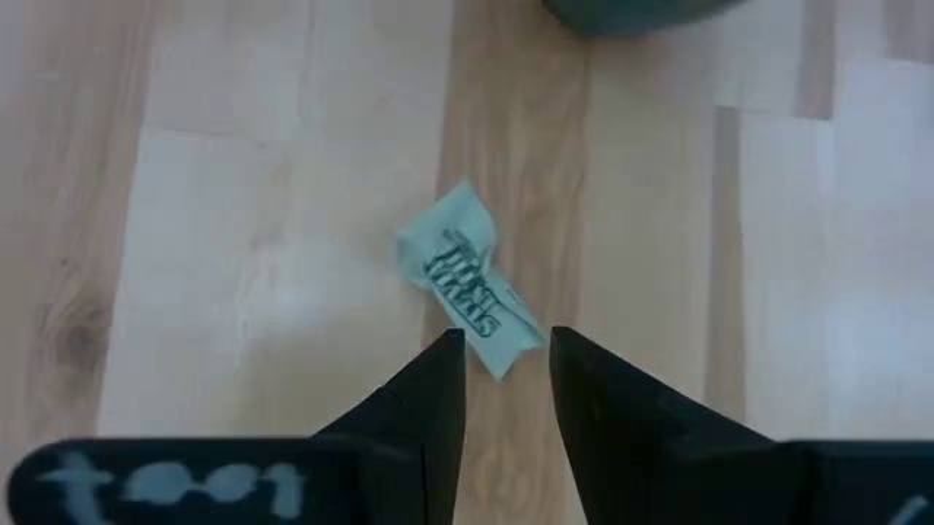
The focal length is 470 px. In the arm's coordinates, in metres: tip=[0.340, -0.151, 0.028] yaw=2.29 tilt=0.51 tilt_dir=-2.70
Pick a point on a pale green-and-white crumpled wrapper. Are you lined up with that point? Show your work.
Pale green-and-white crumpled wrapper: pixel (464, 277)
Going straight down, the gripper lands at: (491, 347)
Offset right in the image: about -0.008 m
Offset up in the image: about 0.020 m
Image right, in the arm's axes = (cos(yaw), sin(yaw)) = (cos(2.29), sin(2.29)) = (-0.659, 0.752)
Image up, in the arm's axes = (-sin(yaw), cos(yaw)) = (-0.752, -0.659)
Move = offset right * image right + offset up * image up = -0.008 * (-0.659, 0.752) + 0.020 * (-0.752, -0.659) = (-0.010, -0.019) m
Goal = tip + move = (0.340, -0.151) + (-0.010, -0.019) = (0.330, -0.170) m
Length of the move = sqrt((-0.010)^2 + (-0.019)^2) = 0.021 m
Lined up (within 0.02 m)? 0.021 >= 0.02, so no
